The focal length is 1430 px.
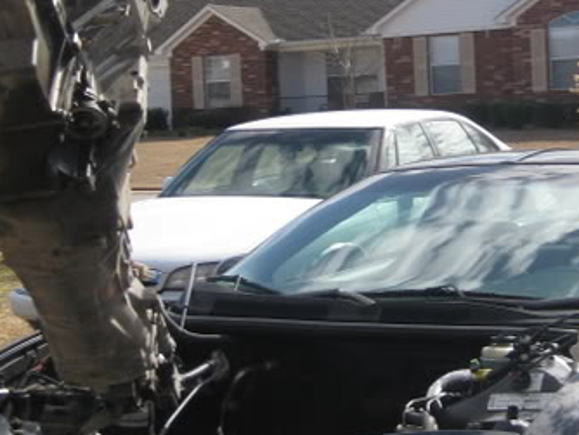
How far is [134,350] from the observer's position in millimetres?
4065

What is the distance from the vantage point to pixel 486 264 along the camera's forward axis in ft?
15.6

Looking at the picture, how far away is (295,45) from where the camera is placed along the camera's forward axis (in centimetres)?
4103

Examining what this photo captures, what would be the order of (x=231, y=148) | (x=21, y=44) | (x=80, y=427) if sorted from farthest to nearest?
(x=231, y=148) > (x=80, y=427) > (x=21, y=44)

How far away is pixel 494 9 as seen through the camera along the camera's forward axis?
36.8 m

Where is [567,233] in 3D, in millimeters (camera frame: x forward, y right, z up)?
(4826, 948, -54)

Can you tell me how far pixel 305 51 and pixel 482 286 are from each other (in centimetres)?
3748

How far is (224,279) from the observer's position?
520 cm

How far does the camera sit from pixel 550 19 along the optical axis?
35466 millimetres

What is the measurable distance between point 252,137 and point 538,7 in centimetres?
2675

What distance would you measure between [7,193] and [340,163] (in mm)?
6114

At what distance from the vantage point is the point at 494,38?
36770 millimetres

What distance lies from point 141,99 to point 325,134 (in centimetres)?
617

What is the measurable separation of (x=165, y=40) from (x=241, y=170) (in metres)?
34.2

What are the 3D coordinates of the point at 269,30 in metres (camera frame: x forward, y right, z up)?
(41.86, -0.58, 5.47)

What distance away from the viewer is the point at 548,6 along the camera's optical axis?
3543cm

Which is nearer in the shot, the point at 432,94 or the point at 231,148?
the point at 231,148

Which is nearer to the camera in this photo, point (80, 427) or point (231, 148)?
point (80, 427)

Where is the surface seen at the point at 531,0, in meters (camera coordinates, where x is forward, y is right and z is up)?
(35.65, 6.09, 5.47)

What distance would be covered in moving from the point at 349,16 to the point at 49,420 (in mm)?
37300

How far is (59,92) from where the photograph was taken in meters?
3.37

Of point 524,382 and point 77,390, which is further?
point 77,390

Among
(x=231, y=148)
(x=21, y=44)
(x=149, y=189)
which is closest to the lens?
(x=21, y=44)
